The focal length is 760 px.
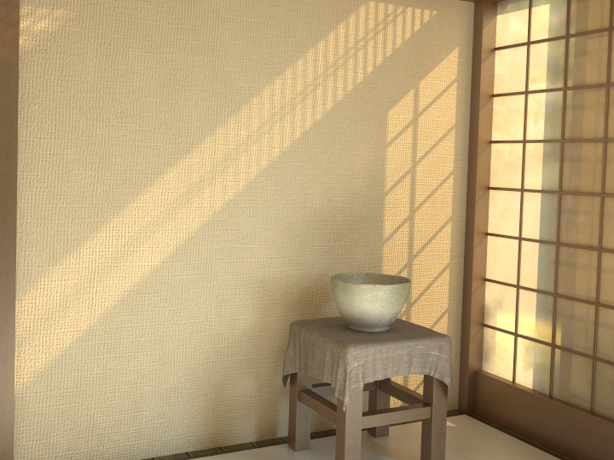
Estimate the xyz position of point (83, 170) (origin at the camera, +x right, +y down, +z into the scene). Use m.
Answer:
(-0.93, -0.25, 3.16)

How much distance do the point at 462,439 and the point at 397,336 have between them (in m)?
0.81

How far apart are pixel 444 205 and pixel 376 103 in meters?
0.69

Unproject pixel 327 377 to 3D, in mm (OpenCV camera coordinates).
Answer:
(88, 619, 3199)

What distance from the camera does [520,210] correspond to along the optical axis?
3.88m

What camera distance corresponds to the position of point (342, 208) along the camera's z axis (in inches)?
148

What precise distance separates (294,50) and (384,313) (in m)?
1.31

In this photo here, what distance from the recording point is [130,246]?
3.29m

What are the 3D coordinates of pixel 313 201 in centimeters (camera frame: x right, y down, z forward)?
(3, -14, 368)

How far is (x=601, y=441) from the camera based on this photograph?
3405 millimetres

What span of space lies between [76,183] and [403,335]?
5.03 feet

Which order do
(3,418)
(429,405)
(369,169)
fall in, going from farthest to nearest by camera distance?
(369,169) → (429,405) → (3,418)

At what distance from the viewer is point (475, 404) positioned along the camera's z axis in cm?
416

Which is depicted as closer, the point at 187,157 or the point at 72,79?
the point at 72,79

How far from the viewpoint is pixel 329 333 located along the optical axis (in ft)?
10.8

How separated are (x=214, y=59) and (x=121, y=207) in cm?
78

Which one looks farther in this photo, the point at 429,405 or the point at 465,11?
the point at 465,11

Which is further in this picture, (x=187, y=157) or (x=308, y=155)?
(x=308, y=155)

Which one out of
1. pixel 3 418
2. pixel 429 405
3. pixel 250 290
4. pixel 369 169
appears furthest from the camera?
pixel 369 169

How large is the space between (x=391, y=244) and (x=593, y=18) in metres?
1.45

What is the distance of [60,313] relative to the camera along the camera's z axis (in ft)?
10.4

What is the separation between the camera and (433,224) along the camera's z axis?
4.03m

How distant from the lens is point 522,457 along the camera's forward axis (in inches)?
138
